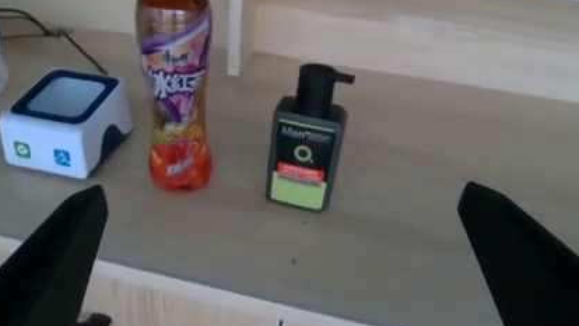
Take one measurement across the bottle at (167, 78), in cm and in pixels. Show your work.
Real span ≈ 5.0 cm
Endpoints: (146, 78), (206, 78)
Span in the image = 206 - 146 = 60 px
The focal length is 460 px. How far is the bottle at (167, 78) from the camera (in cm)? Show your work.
Depth = focal length * real span / span in the image = 460 * 5.0 / 60 = 38.3 cm
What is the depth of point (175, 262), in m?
0.384
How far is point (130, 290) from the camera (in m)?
0.396
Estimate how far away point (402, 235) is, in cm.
42.9
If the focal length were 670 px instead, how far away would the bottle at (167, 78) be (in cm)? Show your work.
Depth = focal length * real span / span in the image = 670 * 5.0 / 60 = 55.8 cm
